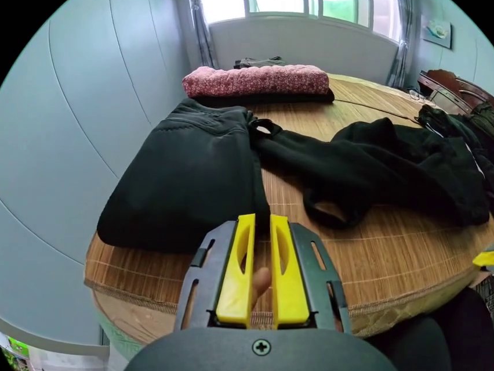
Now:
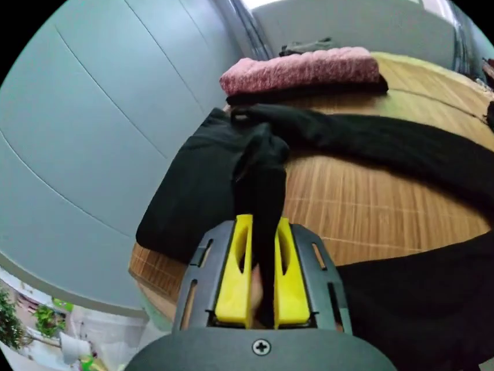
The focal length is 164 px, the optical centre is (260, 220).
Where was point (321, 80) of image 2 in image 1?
[279, 90]
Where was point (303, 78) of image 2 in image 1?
[263, 86]
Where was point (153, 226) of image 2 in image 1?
[125, 209]
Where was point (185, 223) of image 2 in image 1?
[172, 199]
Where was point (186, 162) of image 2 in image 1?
[165, 142]
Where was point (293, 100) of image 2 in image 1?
[252, 105]
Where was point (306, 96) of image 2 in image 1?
[263, 102]
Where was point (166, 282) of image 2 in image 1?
[142, 285]
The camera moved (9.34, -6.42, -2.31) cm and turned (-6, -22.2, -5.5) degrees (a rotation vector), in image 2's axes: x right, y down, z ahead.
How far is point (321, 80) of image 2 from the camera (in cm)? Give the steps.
Same point in image 1: (279, 90)
Lens distortion: too large to triangulate
Depth by eye ≈ 40.2 cm
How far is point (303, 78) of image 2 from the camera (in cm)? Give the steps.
Same point in image 1: (263, 86)
Lens distortion: too large to triangulate
Depth by eye ≈ 41.1 cm
